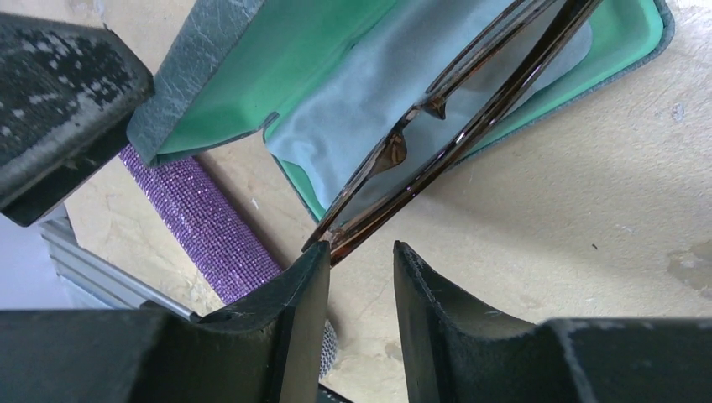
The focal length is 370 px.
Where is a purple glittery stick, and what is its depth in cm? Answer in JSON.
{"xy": [233, 260], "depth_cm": 22.2}
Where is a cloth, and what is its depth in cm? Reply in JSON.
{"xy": [325, 138], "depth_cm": 17.4}
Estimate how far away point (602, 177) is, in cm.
13.9
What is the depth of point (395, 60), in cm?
14.2
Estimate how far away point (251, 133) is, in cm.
18.6
